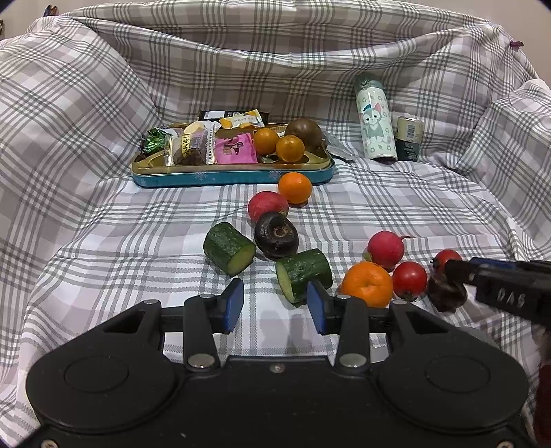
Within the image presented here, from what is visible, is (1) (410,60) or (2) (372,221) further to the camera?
(1) (410,60)

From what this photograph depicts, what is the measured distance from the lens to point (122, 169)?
34.0 centimetres

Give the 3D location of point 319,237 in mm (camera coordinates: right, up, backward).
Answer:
(44, -14, -268)

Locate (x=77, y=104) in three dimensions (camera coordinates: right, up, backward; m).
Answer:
(-0.296, 0.177, -0.261)

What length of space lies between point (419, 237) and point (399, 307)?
221 mm

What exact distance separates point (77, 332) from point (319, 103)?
1.791 feet

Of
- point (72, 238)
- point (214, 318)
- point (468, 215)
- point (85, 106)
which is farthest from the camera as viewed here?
point (468, 215)

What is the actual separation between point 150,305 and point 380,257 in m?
0.196

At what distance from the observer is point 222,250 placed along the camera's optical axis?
20.5 centimetres

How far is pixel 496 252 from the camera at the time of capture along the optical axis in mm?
256

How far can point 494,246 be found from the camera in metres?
0.266

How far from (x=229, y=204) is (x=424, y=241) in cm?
23.6

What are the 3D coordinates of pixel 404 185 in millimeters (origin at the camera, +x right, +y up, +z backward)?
(206, 63, -379)

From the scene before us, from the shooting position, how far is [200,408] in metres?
0.043

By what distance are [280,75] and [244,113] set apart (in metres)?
0.103

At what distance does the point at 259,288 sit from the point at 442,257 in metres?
0.180

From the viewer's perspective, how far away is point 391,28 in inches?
14.74

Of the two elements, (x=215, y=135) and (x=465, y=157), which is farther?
(x=465, y=157)

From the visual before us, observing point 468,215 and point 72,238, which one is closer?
point 72,238

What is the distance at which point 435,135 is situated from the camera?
0.455 metres

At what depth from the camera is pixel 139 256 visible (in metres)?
0.223

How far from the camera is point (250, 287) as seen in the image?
21.0cm

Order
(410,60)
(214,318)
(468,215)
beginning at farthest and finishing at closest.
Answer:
(410,60), (468,215), (214,318)
